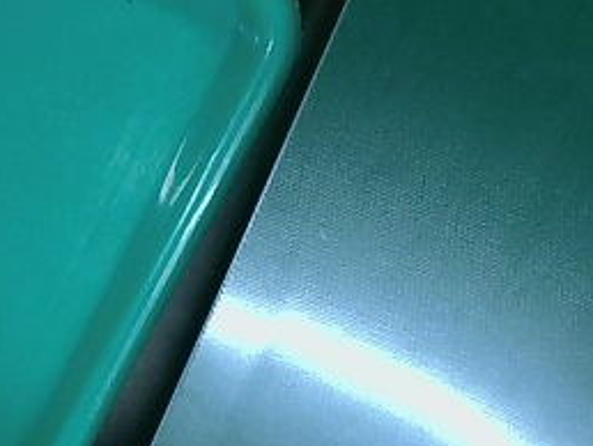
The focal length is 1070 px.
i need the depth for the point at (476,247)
Approximately 30.0 cm.
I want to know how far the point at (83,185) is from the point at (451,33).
Somewhere around 15.0 cm.
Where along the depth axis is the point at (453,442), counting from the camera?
Looks like 32.0 cm.
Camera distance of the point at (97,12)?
Roughly 35.0 cm from the viewpoint.
